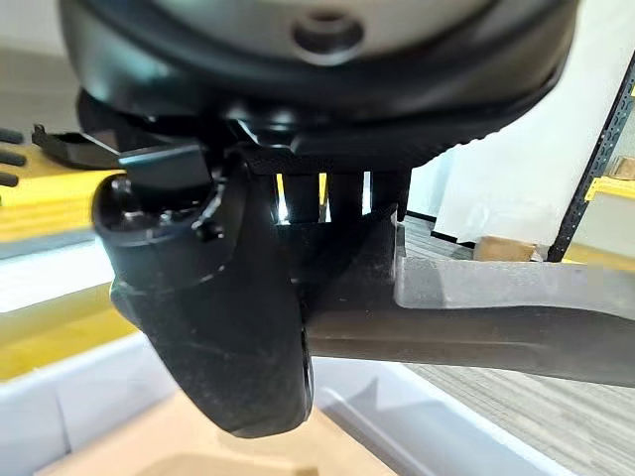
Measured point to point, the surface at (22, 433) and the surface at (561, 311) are 40.2 cm apart.
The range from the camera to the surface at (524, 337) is 9.6 cm.
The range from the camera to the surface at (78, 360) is 28.7 cm.
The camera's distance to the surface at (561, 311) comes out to 9.3 cm.
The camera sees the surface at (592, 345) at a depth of 9.4 cm.
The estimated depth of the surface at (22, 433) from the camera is 25.6 cm.
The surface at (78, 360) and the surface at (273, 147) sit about 33.6 cm from each other.
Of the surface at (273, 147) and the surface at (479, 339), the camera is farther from the surface at (479, 339).
